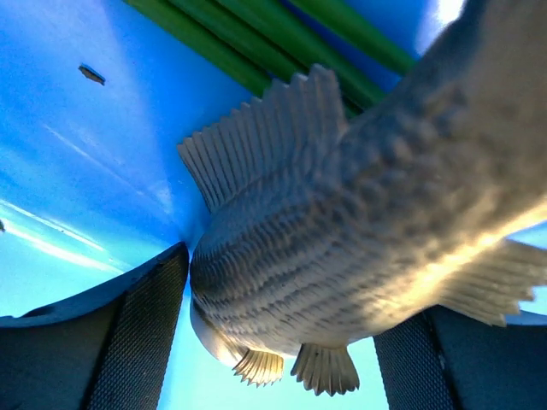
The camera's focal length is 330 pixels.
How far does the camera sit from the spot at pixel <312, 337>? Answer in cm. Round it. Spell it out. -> nine centimetres
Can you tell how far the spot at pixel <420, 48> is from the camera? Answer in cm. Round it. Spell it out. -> seven centimetres
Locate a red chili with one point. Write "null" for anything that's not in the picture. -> null
